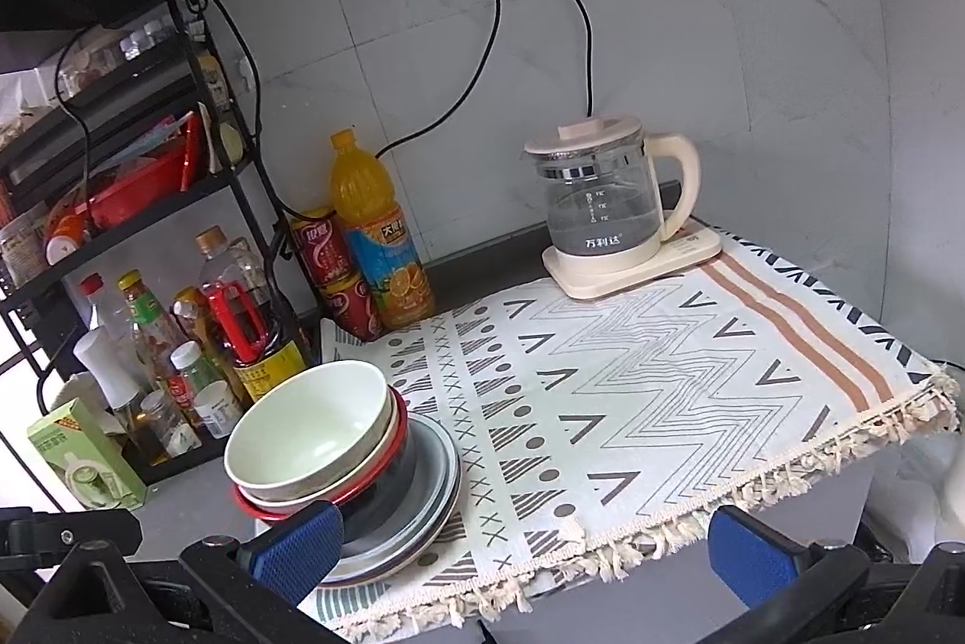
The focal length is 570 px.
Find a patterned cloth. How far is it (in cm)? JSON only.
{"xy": [602, 426], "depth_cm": 54.2}
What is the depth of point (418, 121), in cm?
73.4
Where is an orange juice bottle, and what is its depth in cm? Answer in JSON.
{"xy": [364, 195], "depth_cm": 68.4}
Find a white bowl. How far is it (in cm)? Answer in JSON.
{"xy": [325, 419], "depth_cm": 50.8}
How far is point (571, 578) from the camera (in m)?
0.449
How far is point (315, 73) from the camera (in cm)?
65.7
